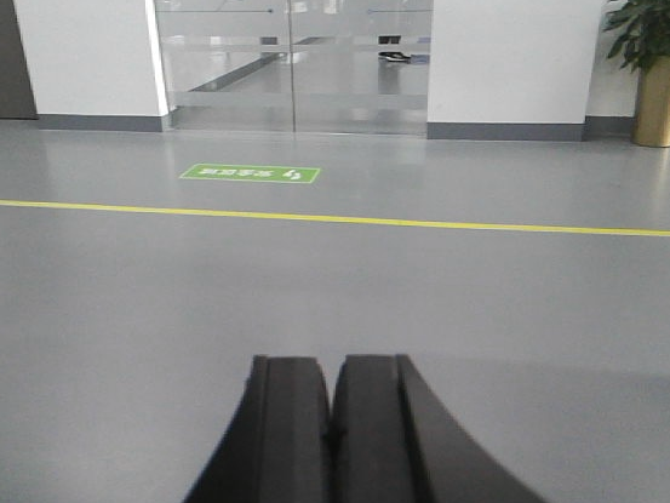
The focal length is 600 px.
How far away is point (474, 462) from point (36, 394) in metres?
1.694

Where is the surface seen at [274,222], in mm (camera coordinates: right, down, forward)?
(-259, -124, 2557)

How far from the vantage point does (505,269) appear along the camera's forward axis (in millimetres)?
2108

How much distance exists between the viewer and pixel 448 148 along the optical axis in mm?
3503

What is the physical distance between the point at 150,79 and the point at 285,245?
83.95 inches

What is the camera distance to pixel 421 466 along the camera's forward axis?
0.100m

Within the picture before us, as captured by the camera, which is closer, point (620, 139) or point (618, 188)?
point (618, 188)

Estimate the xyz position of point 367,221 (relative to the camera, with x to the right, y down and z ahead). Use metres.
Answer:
(0.137, -0.128, 2.541)

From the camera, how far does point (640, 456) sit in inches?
51.89

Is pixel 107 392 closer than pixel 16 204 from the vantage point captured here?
Yes

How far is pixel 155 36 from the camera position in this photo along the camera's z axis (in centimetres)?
382.1

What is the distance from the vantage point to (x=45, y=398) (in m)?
1.547

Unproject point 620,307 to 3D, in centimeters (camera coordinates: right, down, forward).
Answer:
(86.9, 16.9, 186.3)

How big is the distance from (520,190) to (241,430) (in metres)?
2.863

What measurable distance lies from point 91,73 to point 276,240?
2.360m

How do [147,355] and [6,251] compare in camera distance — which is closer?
[147,355]

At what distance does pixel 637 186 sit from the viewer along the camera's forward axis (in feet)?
9.310

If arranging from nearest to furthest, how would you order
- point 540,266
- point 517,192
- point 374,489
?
point 374,489
point 540,266
point 517,192

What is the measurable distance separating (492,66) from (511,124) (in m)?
0.365

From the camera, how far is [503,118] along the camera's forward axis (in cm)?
362.9

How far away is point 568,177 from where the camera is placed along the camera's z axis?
2977mm

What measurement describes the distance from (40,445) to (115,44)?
3104 mm

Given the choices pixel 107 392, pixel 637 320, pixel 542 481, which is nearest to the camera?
pixel 542 481
